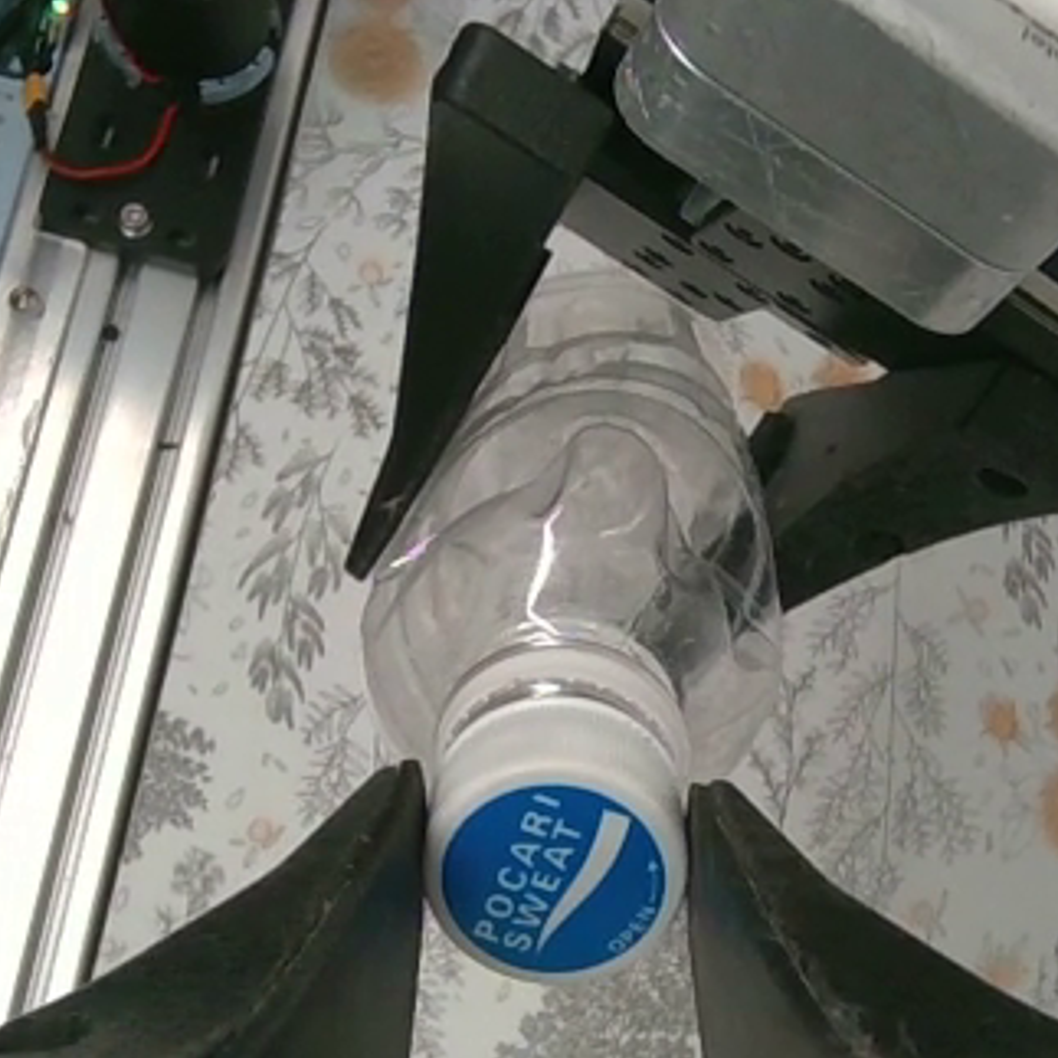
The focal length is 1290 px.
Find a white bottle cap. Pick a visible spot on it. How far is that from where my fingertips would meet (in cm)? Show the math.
Where the fingertips would meet: pixel (554, 806), depth: about 14.9 cm
White bottle cap: pixel (558, 774), depth: about 13.7 cm
Forward = object depth - fingertip depth = 13.7 - 14.9 = -1.2 cm
Right of the fingertips: about 0.1 cm
Down from the fingertips: about -0.5 cm
Total distance = sqrt(forward^2 + right^2 + down^2) = sqrt((-1.2)^2 + 0.1^2 + (-0.5)^2) = 1.3 cm
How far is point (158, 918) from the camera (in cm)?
44.5
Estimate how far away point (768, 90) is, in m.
0.11
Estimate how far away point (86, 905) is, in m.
0.44
